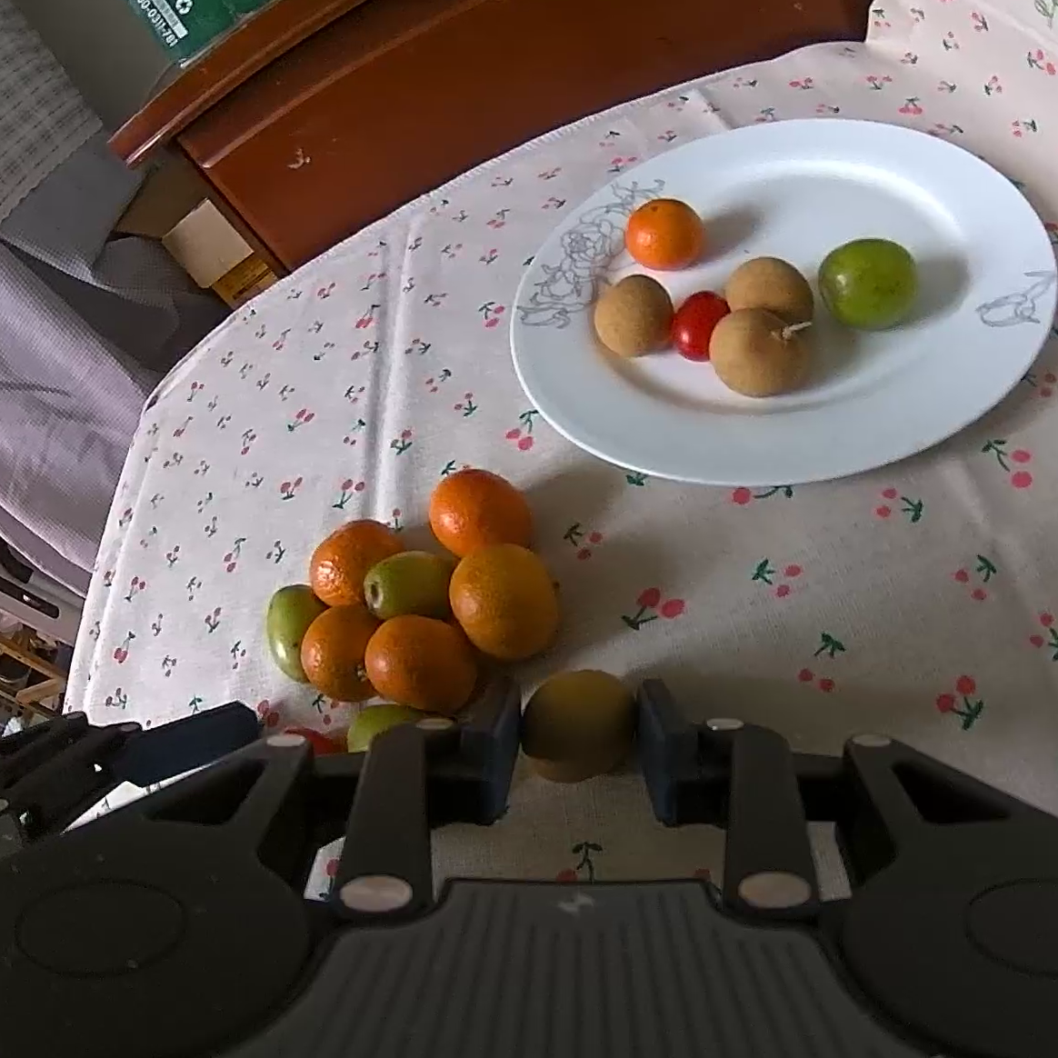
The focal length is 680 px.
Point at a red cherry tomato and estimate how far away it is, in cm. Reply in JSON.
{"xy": [697, 316], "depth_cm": 21.1}
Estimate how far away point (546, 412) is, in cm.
22.2
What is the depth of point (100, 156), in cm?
48.5
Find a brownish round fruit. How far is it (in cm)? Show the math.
Pixel: (419, 661)
Opposite edges: (365, 648), (476, 678)
Span in the image = √((476 − 365)² + (678 − 648)²) = 115 px
Real span ≈ 3.2 cm
Depth = focal length × real span ÷ span in the image = 680 × 3.2 ÷ 115 = 18.9 cm
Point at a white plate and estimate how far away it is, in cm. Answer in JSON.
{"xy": [783, 189], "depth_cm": 25.4}
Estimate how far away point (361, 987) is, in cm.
4.4
